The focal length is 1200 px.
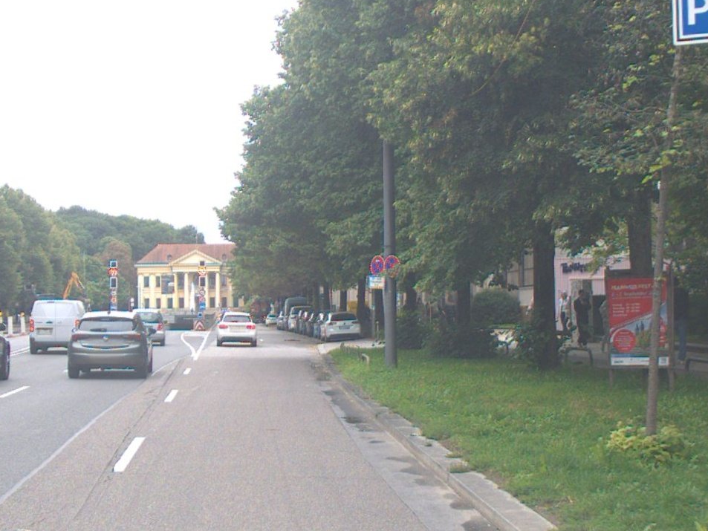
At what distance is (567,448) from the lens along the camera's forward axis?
10937mm

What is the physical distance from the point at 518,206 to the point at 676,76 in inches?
296

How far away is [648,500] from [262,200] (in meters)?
25.0

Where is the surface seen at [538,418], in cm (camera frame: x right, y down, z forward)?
(211, 168, 1399)

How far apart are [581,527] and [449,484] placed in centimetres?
305

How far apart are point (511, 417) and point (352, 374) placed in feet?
37.6

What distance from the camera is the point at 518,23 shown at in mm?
14816

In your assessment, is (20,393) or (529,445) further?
(20,393)

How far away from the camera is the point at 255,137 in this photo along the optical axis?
33.4m

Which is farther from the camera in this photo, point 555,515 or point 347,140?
point 347,140

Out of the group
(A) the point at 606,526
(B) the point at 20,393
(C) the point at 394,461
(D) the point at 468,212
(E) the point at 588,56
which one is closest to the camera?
(A) the point at 606,526

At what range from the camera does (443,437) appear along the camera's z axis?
1338 cm

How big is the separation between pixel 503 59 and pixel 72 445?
6.58m

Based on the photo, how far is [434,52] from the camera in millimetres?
17096

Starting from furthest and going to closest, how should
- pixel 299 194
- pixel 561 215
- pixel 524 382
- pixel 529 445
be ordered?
pixel 299 194 → pixel 524 382 → pixel 561 215 → pixel 529 445

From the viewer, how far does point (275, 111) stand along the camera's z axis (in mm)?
33051

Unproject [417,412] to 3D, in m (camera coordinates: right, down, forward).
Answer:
(0.84, 1.84, 15.85)

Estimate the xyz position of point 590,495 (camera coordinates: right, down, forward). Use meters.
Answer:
(1.74, 1.62, 8.96)

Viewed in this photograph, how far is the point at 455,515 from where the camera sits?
909 cm

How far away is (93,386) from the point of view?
24.1 metres

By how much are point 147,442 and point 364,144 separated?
17.4 m

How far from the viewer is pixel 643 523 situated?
7622 millimetres

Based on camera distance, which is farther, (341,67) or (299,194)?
(299,194)
